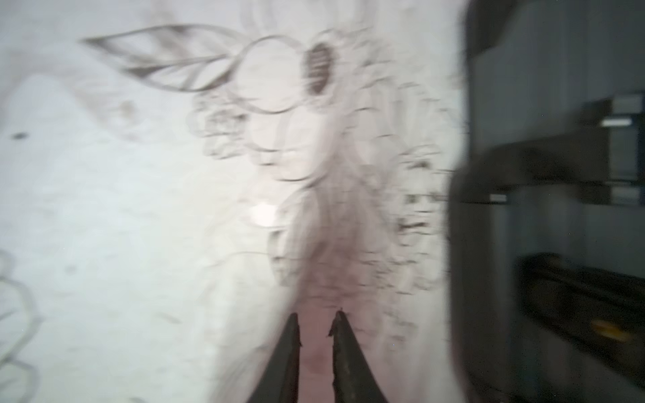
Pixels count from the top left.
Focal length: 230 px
### What's the camera's distance to the spot at (368, 266)?
12.0 cm.

### Less than 18 cm from the camera: is that where the spot at (490, 368) is? True or false?
True.

### Checking: how far is the spot at (289, 105) from my camera right now?
9.9 cm.

### Tell me the distance between the camera and the spot at (487, 173).
11.0 cm.

### Can you tell how far the spot at (345, 215) is from the camera?
11.3 cm.

### From this vantage point, how far off is the spot at (300, 250)?
10.4 cm.

